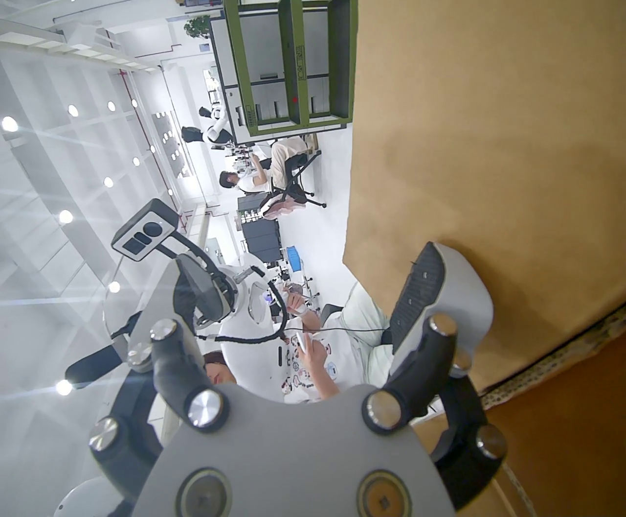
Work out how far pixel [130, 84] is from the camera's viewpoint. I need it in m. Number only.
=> 4.78
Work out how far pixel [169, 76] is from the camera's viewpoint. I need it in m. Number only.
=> 4.72
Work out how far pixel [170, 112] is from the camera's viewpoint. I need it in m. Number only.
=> 5.10
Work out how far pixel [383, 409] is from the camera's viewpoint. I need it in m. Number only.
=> 0.05
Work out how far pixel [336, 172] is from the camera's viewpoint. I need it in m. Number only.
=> 2.10
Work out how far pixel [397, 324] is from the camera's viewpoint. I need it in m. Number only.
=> 0.09
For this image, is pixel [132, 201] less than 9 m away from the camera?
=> yes
